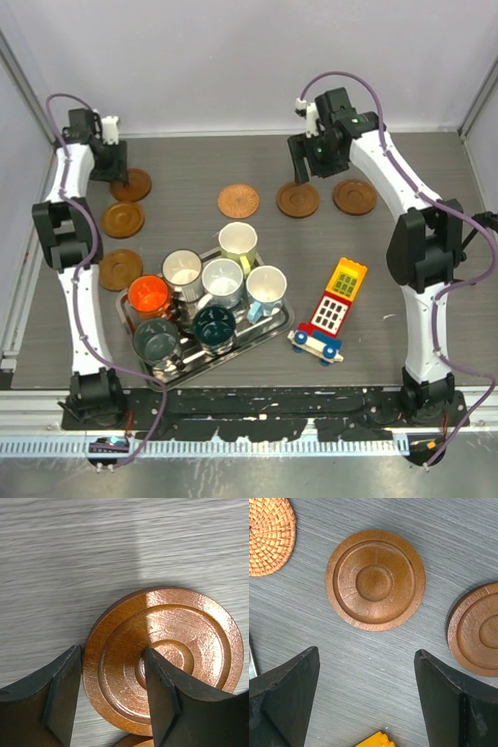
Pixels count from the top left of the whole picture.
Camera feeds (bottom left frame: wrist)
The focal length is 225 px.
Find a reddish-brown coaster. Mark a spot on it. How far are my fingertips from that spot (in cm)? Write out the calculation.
Where the fingertips would meet: at (112, 650), depth ≈ 14.9 cm
Reddish-brown coaster: at (187, 633), depth ≈ 14.3 cm
Ahead = object depth - fingertip depth = 14.3 - 14.9 = -0.6 cm
Right of the fingertips ≈ 4.8 cm
Down from the fingertips ≈ -1.2 cm
Total distance = sqrt(ahead^2 + right^2 + down^2) = sqrt((-0.6)^2 + 4.8^2 + (-1.2)^2) = 5.0 cm
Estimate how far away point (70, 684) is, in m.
0.112
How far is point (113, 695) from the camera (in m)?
0.151
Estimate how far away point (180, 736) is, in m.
0.066
